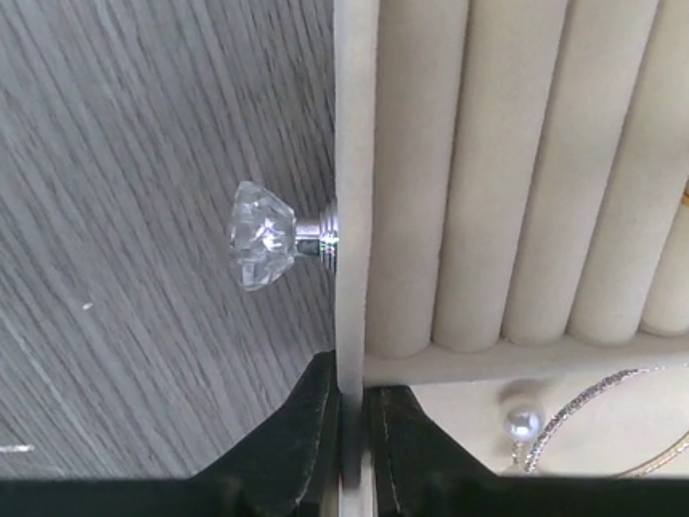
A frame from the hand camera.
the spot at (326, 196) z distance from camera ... 13.2 cm
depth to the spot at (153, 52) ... 11.3 cm
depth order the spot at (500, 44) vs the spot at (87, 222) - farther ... the spot at (87, 222)
